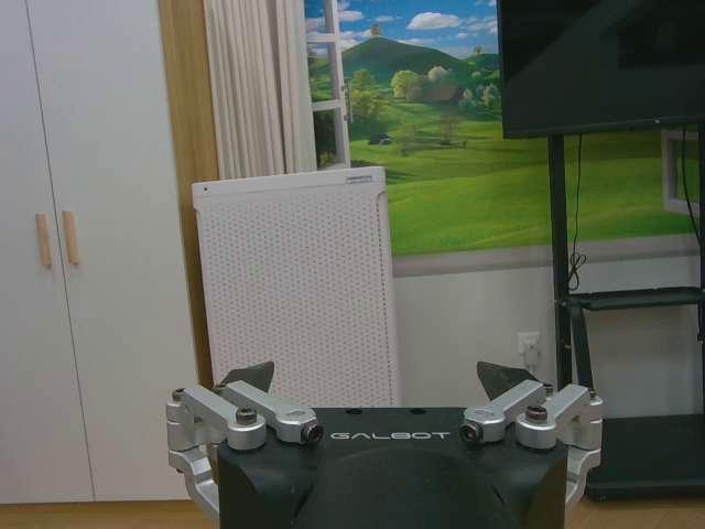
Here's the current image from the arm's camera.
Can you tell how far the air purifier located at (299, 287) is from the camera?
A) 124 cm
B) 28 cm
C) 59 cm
A
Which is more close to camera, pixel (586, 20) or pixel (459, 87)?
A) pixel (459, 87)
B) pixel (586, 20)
B
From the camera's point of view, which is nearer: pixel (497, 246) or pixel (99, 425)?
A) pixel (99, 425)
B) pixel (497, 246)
A
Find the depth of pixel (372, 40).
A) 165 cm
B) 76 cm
A
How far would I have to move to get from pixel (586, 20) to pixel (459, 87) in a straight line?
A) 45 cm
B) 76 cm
A
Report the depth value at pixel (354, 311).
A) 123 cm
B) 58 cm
A
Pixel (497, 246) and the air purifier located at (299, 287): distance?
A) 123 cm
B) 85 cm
B
